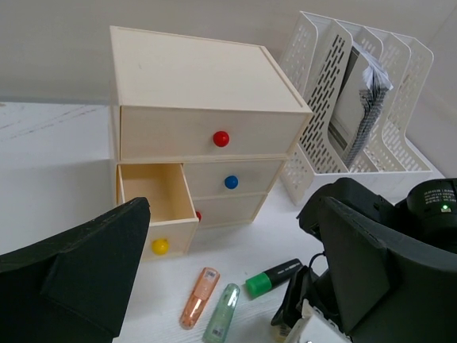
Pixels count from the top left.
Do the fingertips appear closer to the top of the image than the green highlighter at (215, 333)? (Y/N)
Y.
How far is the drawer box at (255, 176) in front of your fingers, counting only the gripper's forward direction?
Close to 195 millimeters.
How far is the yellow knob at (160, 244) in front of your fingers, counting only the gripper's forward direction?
Close to 66 millimeters.
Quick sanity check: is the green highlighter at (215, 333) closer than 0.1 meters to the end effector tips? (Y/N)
N
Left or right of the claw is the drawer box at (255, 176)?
It's right for the drawer box at (255, 176).
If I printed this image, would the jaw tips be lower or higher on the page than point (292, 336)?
The jaw tips are higher in the image.
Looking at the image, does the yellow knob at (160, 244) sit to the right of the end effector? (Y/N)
N
